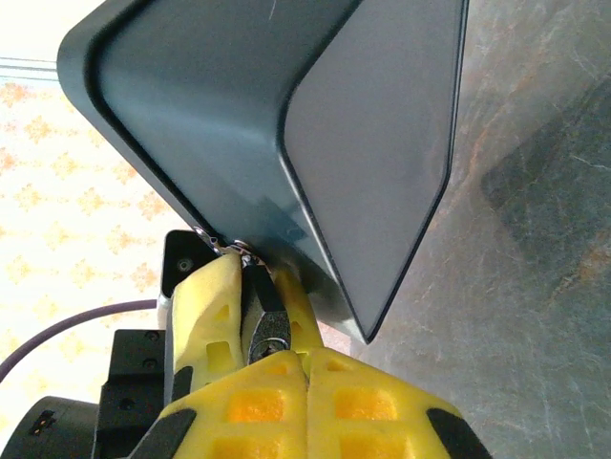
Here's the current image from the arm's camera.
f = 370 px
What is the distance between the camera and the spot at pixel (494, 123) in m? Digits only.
0.212
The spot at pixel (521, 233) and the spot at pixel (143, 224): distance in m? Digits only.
0.713
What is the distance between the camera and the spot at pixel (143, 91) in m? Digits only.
0.092
